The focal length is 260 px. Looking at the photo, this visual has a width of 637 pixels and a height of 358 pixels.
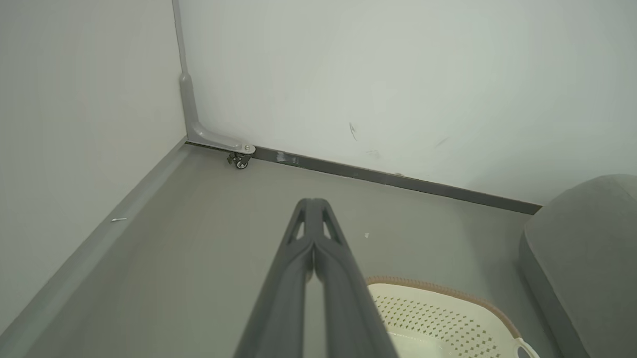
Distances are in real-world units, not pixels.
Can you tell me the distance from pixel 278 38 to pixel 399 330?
0.678 meters

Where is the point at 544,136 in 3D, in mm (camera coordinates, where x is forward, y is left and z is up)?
(670, -616, 116)

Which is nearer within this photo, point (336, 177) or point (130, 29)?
point (130, 29)

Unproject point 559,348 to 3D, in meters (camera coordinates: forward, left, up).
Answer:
(0.504, -0.500, -0.353)

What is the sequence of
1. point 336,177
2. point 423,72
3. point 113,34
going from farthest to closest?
point 336,177
point 423,72
point 113,34

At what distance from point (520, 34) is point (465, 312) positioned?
58.2 cm

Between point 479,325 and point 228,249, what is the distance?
0.510 m

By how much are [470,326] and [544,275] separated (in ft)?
0.830

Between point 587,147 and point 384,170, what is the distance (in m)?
0.559

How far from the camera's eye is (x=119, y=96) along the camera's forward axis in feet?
1.517

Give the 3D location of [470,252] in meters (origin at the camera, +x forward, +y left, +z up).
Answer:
(0.687, -0.409, -0.198)

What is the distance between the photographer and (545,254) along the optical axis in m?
0.551

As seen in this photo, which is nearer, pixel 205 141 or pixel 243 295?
pixel 243 295

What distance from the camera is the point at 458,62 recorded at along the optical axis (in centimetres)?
57.8

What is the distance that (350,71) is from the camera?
24.54 inches

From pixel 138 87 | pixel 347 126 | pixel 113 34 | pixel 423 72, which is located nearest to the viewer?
pixel 113 34

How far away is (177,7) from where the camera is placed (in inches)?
21.59

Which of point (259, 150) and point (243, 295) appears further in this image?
point (259, 150)

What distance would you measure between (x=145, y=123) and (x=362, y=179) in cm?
61.1

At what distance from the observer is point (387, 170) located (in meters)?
0.810

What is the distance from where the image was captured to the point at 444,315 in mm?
459

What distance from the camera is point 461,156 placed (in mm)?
744

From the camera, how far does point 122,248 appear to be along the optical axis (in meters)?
0.540
